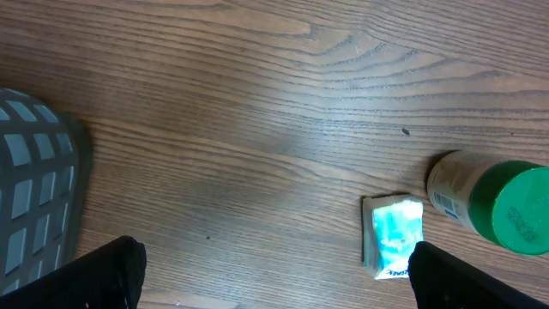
**Question:** Is the teal plastic packet at x=391, y=213 located at the right of the gripper, in this picture? Return a boolean.
**Answer:** True

**Question:** You're trying to reach the grey basket at x=39, y=146. Move left or right?
**Answer:** Left.

**Question:** In the direction the fingers point, how far is the teal plastic packet at x=391, y=213 ahead of the jaws? Roughly is fine.
**Answer:** 13 centimeters.

**Question:** How far does the TCP still need to travel forward to reach the level of the grey basket at x=39, y=146? Roughly is fine.
**Answer:** 9 centimeters.

